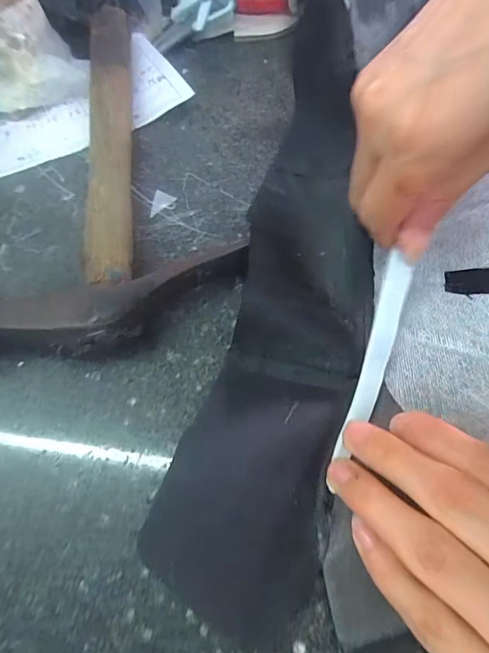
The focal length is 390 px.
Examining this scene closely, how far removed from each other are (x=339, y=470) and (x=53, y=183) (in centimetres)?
22.0

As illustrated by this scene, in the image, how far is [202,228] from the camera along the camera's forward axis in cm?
21.7

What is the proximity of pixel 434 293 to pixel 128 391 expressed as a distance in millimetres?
158

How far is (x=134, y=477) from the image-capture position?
6.34 inches

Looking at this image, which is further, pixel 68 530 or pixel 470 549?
pixel 68 530

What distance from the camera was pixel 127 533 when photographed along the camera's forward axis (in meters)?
0.15

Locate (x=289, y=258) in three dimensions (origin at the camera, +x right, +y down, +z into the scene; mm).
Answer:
(23, -35, 201)

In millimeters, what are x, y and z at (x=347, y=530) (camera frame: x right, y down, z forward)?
(40, 79, 151)

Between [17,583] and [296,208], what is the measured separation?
21.3 cm

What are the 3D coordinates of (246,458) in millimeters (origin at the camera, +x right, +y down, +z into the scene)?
(1, 52, 152)

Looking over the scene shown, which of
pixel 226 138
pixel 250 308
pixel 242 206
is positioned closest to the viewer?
pixel 250 308

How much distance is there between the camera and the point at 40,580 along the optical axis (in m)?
0.14

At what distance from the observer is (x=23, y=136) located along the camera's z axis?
0.802ft

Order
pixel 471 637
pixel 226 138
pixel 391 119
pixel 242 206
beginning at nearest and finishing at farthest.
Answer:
pixel 471 637 → pixel 391 119 → pixel 242 206 → pixel 226 138

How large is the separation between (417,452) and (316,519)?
0.05 meters

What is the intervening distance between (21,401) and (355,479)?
0.14 m

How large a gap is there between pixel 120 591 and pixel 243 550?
0.161 feet

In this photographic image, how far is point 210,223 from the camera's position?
0.719 ft

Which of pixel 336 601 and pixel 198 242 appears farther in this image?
pixel 198 242

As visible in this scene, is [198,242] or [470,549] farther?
[198,242]

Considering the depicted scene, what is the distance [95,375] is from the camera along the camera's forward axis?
0.18 metres

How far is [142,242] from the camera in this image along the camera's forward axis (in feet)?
0.69

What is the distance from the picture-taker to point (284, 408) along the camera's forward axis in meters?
0.17
